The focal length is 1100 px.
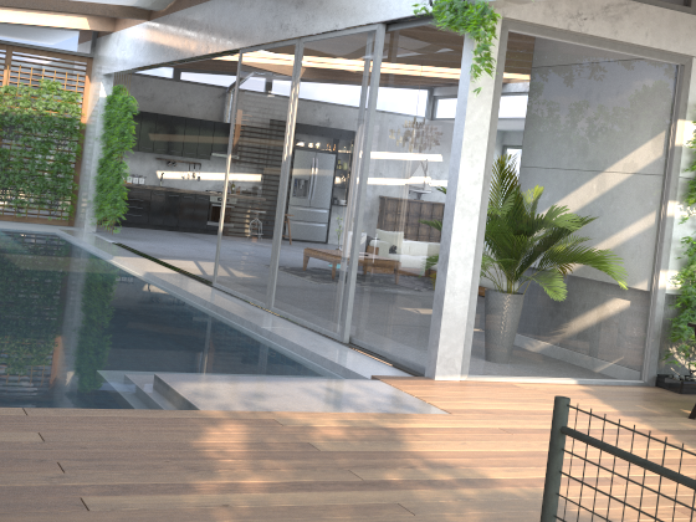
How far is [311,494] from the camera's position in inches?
187

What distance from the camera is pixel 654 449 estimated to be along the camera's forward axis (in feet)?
21.0

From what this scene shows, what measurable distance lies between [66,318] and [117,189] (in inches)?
347

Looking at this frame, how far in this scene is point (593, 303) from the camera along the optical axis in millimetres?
8511

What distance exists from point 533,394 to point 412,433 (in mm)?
1918

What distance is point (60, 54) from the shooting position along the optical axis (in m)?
19.7

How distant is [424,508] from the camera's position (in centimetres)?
470

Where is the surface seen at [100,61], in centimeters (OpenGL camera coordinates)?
(-437, 352, -1939)

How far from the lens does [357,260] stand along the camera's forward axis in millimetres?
9344

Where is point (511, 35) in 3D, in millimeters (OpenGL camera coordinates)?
(1196, 1650, -7946)

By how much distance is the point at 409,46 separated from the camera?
8878 millimetres

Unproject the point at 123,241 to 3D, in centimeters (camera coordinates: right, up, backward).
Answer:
(-361, 32, -1790)

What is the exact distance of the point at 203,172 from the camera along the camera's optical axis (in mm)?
22779

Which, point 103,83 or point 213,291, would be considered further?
point 103,83

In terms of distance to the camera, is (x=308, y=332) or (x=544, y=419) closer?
(x=544, y=419)

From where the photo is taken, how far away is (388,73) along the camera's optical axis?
30.2 ft

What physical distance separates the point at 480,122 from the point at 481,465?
306cm

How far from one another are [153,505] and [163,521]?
19cm

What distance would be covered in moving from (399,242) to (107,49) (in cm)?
1167

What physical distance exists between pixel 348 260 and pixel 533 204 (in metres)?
1.90

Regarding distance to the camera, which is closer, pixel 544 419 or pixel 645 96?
pixel 544 419

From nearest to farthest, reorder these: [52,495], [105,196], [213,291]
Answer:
[52,495]
[213,291]
[105,196]

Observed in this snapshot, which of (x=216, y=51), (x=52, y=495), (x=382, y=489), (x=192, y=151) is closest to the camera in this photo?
(x=52, y=495)
